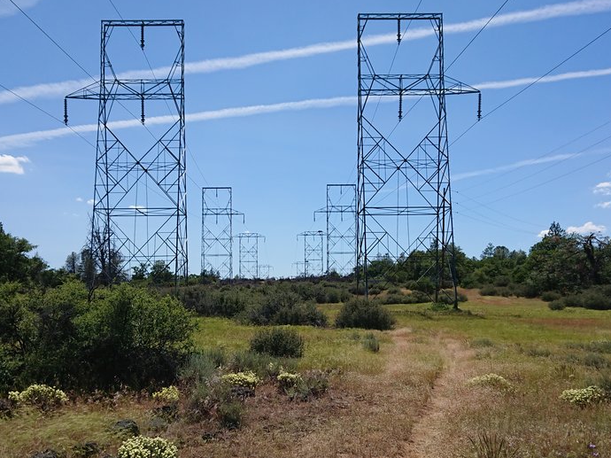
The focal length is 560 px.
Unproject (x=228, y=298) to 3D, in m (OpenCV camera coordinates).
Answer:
(-4.80, 4.42, 34.77)

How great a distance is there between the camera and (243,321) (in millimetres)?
29028

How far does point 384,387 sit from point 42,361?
763 centimetres

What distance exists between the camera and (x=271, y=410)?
10.3 meters

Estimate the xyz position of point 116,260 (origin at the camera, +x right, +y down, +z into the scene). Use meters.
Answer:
(-9.90, 1.65, 29.03)

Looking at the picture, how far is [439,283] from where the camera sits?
3847cm

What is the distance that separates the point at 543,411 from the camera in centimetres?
1017

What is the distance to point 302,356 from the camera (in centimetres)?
1660

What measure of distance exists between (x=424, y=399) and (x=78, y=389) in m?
7.36

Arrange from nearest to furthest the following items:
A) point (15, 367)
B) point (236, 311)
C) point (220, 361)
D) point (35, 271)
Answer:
point (15, 367) → point (220, 361) → point (236, 311) → point (35, 271)

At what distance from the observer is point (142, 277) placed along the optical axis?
3686cm

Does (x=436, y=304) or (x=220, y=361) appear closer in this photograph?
(x=220, y=361)

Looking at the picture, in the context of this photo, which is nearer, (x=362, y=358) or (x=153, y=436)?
(x=153, y=436)

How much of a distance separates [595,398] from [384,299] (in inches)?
1391

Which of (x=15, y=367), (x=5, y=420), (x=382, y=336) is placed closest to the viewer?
(x=5, y=420)

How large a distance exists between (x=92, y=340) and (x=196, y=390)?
3749mm

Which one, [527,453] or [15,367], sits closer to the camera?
[527,453]

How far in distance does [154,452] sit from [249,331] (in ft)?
56.8

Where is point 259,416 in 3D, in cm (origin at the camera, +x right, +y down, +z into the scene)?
(-81, 335, 977)

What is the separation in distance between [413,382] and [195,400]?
18.0 ft

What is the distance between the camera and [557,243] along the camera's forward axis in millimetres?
77979

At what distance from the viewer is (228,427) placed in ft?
29.8

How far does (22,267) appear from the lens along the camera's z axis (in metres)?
52.6
